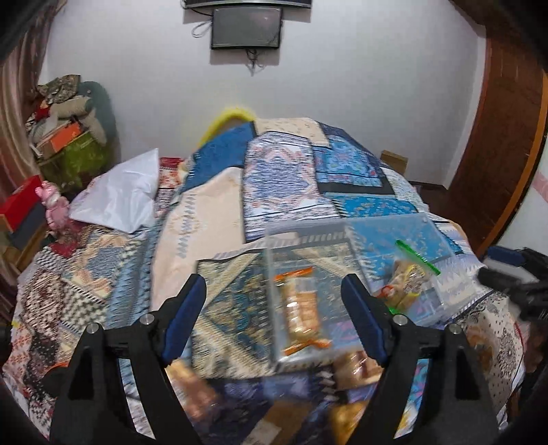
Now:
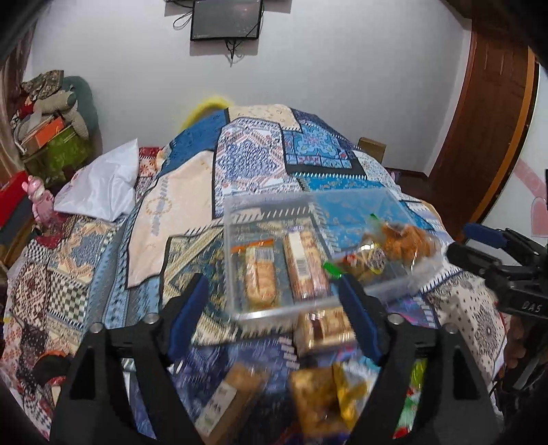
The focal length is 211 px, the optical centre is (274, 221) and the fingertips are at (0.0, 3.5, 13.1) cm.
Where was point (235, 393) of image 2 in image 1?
[277, 432]
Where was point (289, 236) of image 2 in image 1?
[327, 264]
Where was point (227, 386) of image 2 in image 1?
[269, 425]
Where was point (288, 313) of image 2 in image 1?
[331, 348]
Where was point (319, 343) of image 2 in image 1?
[365, 381]
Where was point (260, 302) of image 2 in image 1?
[302, 337]
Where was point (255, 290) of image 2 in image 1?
[297, 323]
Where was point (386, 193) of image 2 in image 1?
[420, 216]
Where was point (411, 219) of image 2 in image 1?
[442, 241]
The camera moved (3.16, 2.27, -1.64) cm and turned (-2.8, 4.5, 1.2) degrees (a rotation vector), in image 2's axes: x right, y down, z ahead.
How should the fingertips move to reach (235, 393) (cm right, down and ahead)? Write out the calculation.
Same point in image 1: (277, 432)
Lens distortion: too large to triangulate
Depth by eye ≈ 13.6 cm
Right of the camera ≈ -3.5 cm
Down from the camera ≈ 15.1 cm
Offset = (right, down, depth) − fingertips = (-3.5, 15.1, 13.6) − (0.0, 3.5, 13.1) = (-3.5, 11.6, 0.5) cm
Is that point where the fingertips would close? no
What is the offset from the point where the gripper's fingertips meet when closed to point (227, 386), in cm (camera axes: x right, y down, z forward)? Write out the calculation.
Same point in image 1: (269, 425)
Lens distortion: too large to triangulate
Depth by eye ≈ 14.3 cm
Right of the camera ≈ -4.2 cm
Down from the camera ≈ 14.9 cm
Offset = (right, down, depth) − fingertips = (-4.2, 14.9, 14.3) − (0.0, 3.5, 13.1) = (-4.2, 11.4, 1.2) cm
Is that point where the fingertips would close? no
